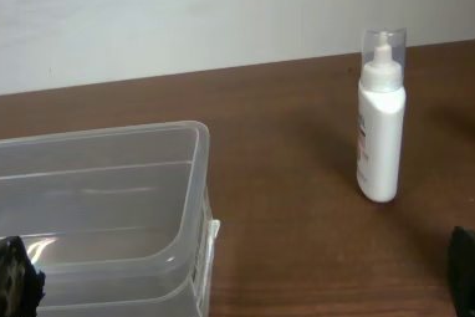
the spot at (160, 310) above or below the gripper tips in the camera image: Below.
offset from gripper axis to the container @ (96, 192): 4in to the left / 5in down.
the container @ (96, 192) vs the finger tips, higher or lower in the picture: Higher.
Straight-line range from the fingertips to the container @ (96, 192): 10in.
